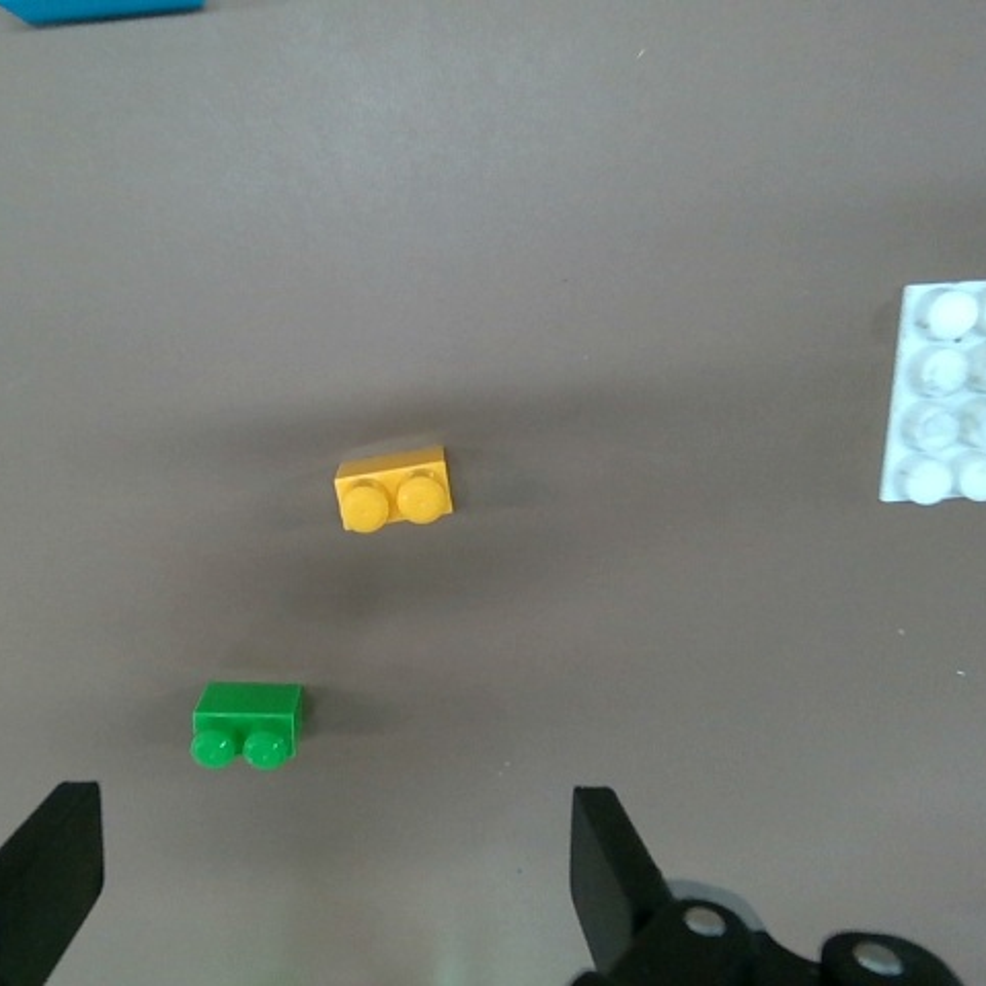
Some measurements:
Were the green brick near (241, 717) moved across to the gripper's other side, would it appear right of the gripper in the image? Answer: yes
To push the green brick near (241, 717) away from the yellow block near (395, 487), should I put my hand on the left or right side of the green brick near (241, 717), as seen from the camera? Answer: right
